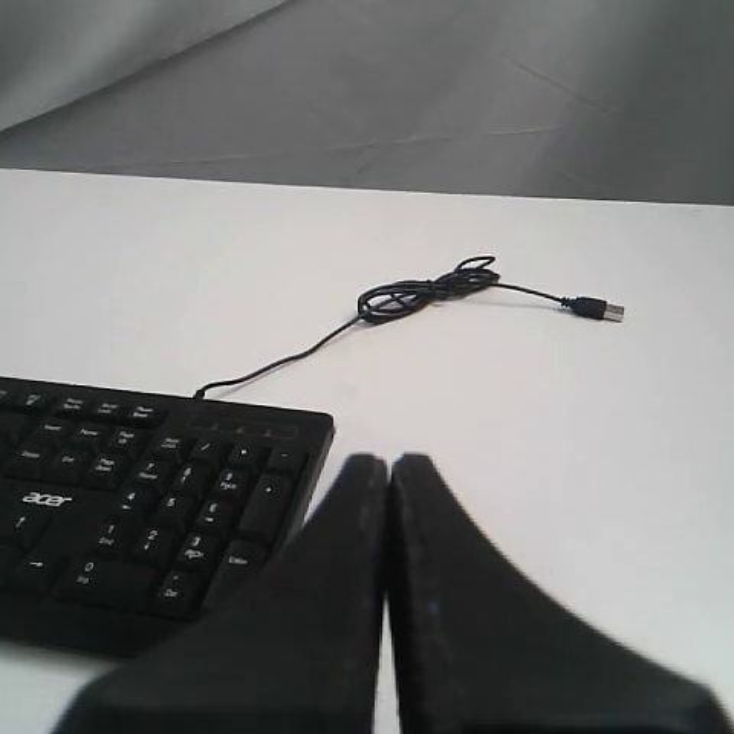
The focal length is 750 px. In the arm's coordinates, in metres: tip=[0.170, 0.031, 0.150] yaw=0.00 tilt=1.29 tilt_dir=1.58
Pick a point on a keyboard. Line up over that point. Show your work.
Keyboard: at (90, 496)
Going straight down, the gripper lands: below the image
Error right in the image ≈ -0.118 m
Error up in the image ≈ 0.134 m
Image right, in the arm's axes = (cos(yaw), sin(yaw)) = (cos(0.00), sin(0.00)) = (1.000, 0.000)
Image up, in the arm's axes = (-sin(yaw), cos(yaw)) = (0.000, 1.000)
Move = error right · image right + error up · image up = -0.118 · (1.000, 0.000) + 0.134 · (0.000, 1.000) = (-0.118, 0.134) m
Target = tip + move = (0.170, 0.031) + (-0.118, 0.134) = (0.052, 0.165) m
Length of the move = √((-0.118)² + 0.134²) = 0.179 m
Lined up to begin with (within 0.02 m)? 0.179 ≥ 0.02, so no
